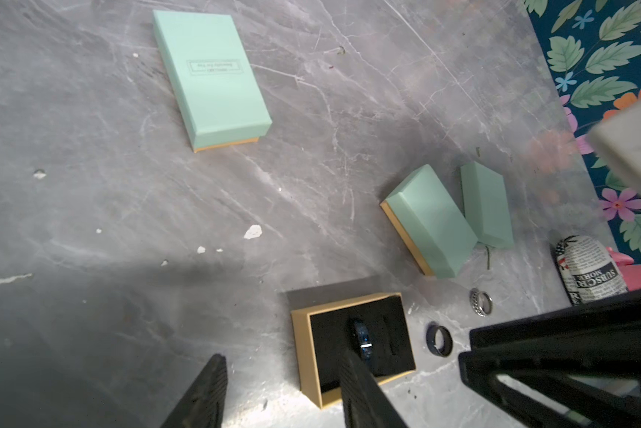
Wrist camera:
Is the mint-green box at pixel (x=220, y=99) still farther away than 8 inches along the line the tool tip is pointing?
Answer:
No.
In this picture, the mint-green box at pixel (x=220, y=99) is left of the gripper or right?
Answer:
Easy: left.
